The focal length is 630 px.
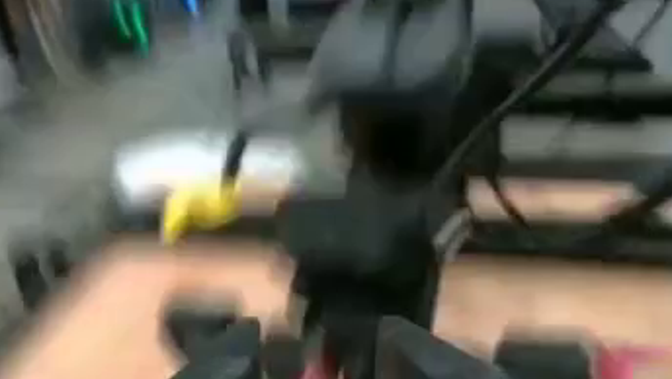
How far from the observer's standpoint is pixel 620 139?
0.89 m

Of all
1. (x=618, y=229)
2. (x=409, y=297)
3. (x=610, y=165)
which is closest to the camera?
(x=409, y=297)

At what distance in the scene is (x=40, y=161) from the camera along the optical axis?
3157 millimetres

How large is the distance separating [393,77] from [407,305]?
92 mm

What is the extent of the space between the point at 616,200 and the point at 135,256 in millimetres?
529

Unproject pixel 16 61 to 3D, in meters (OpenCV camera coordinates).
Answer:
(-2.312, -0.931, 4.428)

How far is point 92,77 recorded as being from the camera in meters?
4.56

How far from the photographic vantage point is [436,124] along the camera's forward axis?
0.27 m

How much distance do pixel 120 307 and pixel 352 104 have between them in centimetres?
39.9

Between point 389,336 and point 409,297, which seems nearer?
point 389,336

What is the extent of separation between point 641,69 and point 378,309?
0.81 m

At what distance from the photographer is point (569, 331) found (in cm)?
53.8

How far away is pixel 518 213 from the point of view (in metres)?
0.69

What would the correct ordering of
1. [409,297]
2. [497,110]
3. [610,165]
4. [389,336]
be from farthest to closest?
1. [610,165]
2. [497,110]
3. [409,297]
4. [389,336]

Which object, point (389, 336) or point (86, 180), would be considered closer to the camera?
point (389, 336)

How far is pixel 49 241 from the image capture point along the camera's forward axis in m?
0.64

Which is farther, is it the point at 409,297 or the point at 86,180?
the point at 86,180

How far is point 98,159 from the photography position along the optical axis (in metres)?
3.13

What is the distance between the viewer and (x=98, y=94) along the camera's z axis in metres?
4.14

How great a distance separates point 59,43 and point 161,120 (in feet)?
5.03

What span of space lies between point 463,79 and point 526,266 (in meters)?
0.40

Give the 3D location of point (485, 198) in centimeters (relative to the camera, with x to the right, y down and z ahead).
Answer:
(16.2, 1.1, 72.2)

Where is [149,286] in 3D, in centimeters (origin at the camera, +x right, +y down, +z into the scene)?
(-18.6, 9.6, 60.8)
